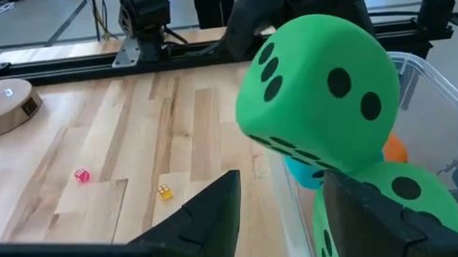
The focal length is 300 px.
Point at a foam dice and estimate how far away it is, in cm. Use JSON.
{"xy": [316, 105], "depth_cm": 16.0}
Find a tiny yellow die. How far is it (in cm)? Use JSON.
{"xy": [166, 194], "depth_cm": 39.3}
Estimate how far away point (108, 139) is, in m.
0.482
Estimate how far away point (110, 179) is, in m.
0.420
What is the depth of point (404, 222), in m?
0.067
